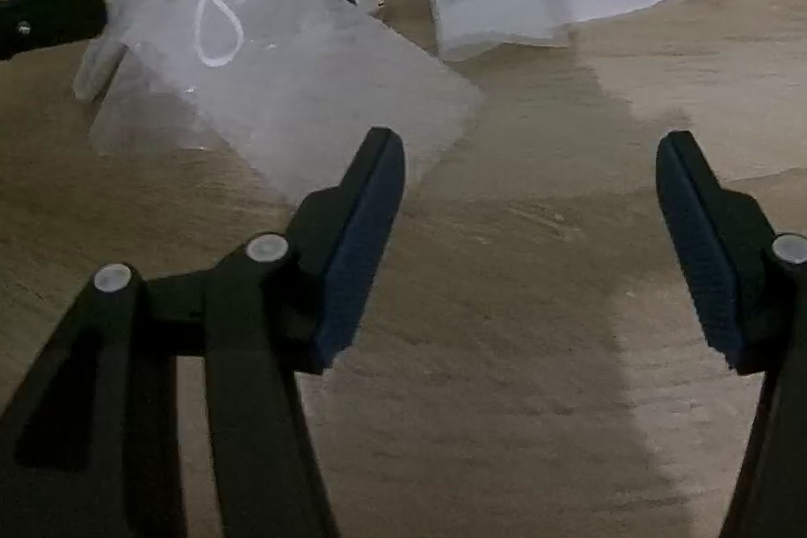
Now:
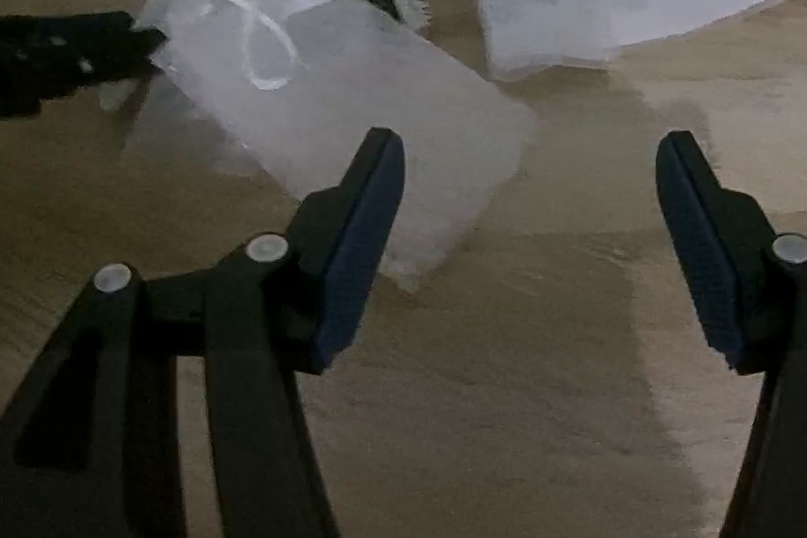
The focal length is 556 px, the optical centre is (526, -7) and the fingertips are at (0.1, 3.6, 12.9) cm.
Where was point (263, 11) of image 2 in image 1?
out of view
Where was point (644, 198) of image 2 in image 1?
[584, 166]
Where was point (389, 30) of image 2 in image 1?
[342, 11]
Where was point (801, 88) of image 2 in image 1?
[741, 63]
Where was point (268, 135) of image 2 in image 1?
[221, 109]
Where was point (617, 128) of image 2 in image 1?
[558, 101]
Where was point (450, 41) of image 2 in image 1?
[401, 22]
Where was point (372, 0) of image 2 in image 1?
out of view
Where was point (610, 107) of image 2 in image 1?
[551, 82]
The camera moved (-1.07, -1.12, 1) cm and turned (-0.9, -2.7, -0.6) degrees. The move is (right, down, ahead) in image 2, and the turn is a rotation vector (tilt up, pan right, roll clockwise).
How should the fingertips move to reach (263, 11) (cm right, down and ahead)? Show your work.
In image 1: out of view, so can't triangulate
Estimated depth ≈ 18.6 cm
Right of the camera ≈ -9.5 cm
Down from the camera ≈ 0.7 cm
Offset = (right, down, depth) - fingertips = (-9.5, 0.7, 18.6) - (0.1, 3.6, 12.9) = (-9.6, -2.9, 5.7) cm
Between the fingers? no
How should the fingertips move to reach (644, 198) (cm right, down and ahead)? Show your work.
In image 1: (584, 166)
Lens distortion: too large to triangulate
Estimated depth ≈ 17.0 cm
Right of the camera ≈ 3.9 cm
Down from the camera ≈ 6.7 cm
Offset = (right, down, depth) - fingertips = (3.9, 6.7, 17.0) - (0.1, 3.6, 12.9) = (3.8, 3.1, 4.1) cm
Between the fingers? no
